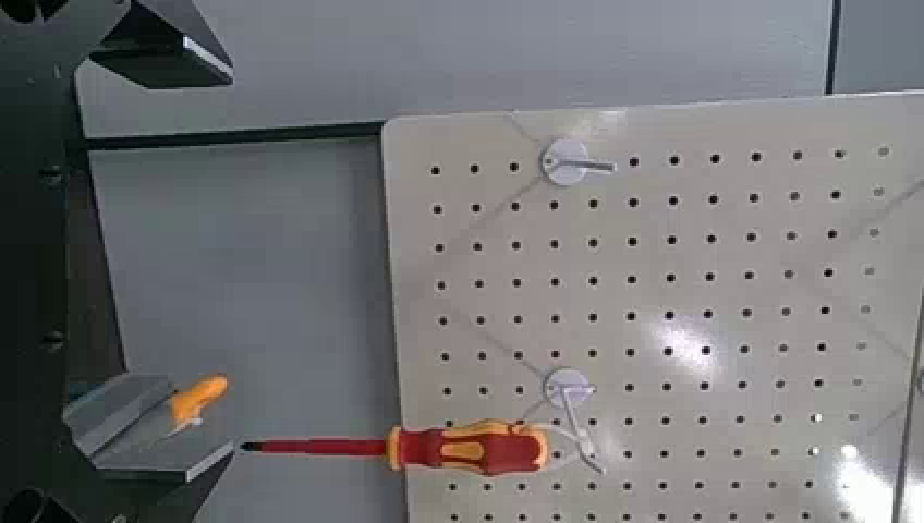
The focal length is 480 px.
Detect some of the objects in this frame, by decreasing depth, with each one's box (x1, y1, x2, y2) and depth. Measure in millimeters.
- white pegboard hook: [543, 368, 606, 475], 370 mm
- beige metal pegboard: [384, 94, 924, 523], 353 mm
- white pegboard hook: [540, 137, 617, 187], 341 mm
- orange plastic object: [386, 421, 549, 477], 289 mm

